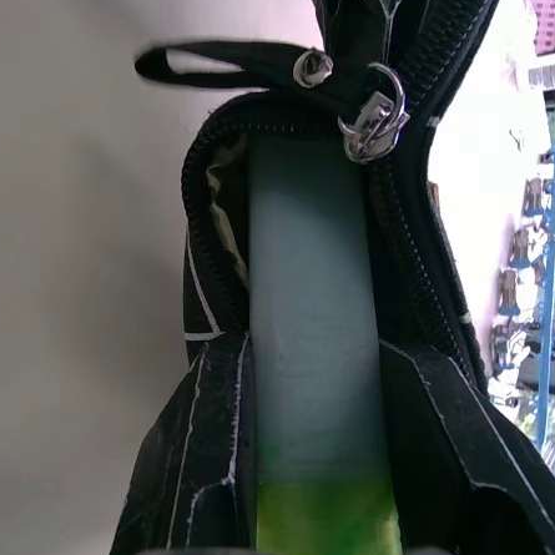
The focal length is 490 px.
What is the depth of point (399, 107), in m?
0.09
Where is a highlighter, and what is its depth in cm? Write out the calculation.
Pixel: (317, 344)
Edges: (255, 367), (378, 365)
Size in the image = √((378 − 255)² + (367 − 365)²) = 123 px
Physical size ≈ 2.1 cm
Distance from the camera = focal length × physical size ÷ size in the image = 490 × 2.1 ÷ 123 = 8.4 cm
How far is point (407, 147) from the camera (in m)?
0.09
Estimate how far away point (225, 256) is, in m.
0.10
